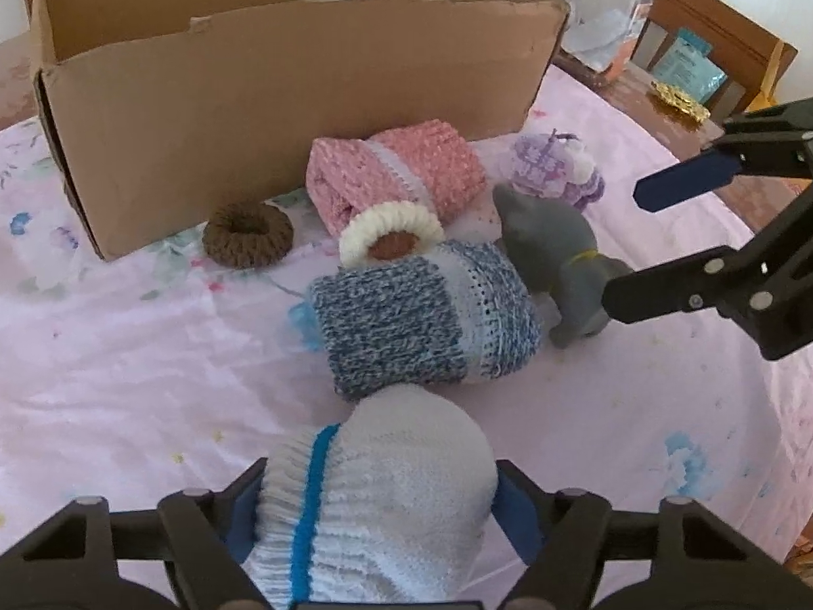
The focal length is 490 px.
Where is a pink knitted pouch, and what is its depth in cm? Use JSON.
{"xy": [425, 163], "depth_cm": 22.1}
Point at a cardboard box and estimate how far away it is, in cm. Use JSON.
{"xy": [170, 116], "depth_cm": 16.6}
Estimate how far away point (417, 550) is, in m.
0.112
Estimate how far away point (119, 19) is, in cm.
26.1
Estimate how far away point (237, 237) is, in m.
0.206
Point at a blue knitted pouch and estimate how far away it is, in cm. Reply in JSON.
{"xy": [451, 312], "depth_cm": 16.4}
